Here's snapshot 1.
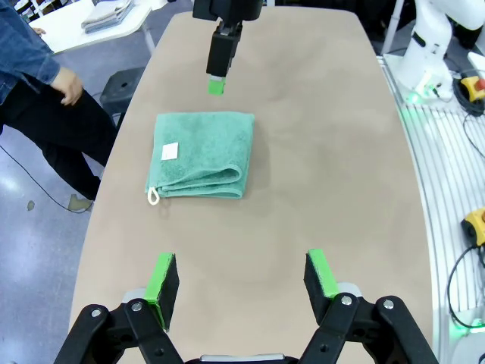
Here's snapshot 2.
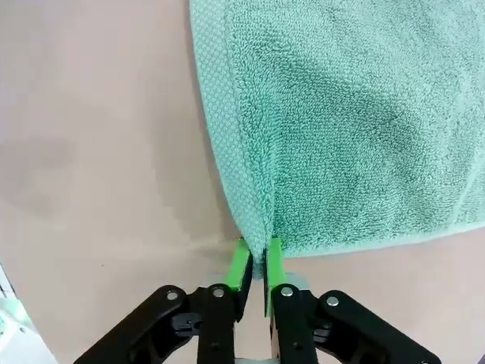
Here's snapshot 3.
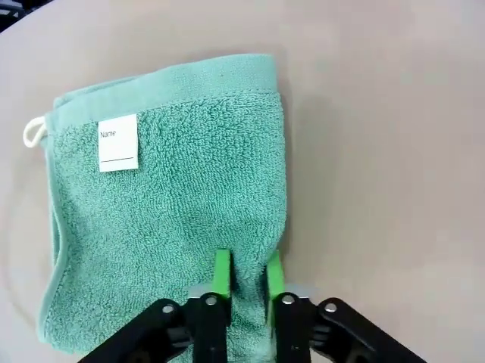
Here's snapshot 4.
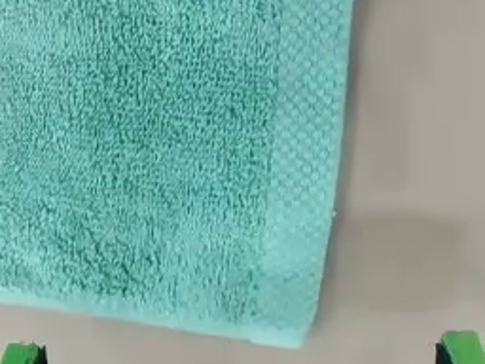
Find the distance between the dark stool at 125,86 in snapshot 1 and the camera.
I'd estimate 51.6 inches.
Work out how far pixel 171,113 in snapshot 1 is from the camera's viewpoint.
Around 20.8 inches.
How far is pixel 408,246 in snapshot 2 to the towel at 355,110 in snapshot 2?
They're about 4.2 inches apart.
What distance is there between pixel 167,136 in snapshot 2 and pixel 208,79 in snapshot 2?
Estimated: 1.3 inches.
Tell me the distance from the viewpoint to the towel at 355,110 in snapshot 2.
Approximately 5.2 inches.
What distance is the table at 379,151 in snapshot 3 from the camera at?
Somewhere near 5.5 inches.
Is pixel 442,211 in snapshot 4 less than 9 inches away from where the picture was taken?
yes
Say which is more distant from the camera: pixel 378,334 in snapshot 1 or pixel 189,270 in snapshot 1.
Farther: pixel 189,270 in snapshot 1
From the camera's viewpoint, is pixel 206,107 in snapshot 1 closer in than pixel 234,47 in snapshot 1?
no
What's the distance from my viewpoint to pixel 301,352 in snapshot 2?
It's roughly 2.9 inches from the lens.
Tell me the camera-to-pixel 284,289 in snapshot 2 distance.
Approximately 4.1 inches.
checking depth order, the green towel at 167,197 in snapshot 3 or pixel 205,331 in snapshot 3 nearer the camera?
pixel 205,331 in snapshot 3
